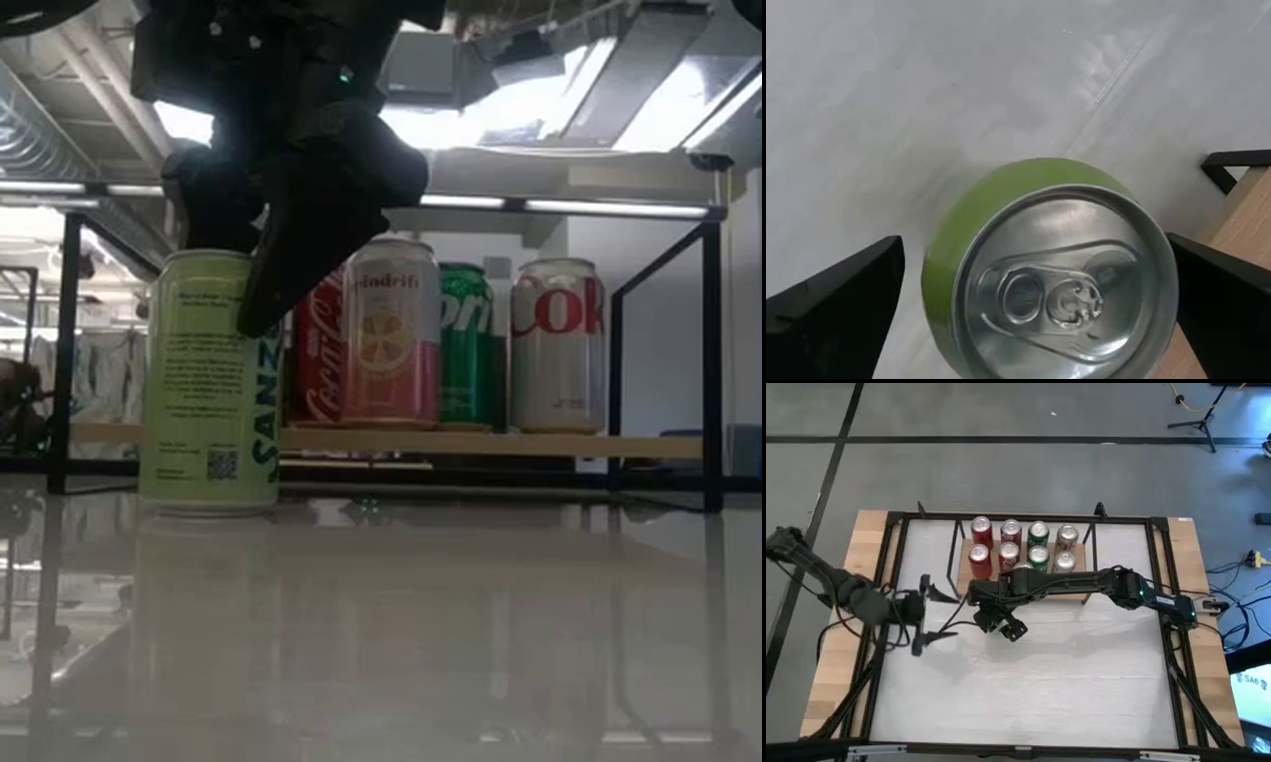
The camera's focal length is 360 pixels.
gap fingertips the green can @ (1050, 289): 0.026 m.
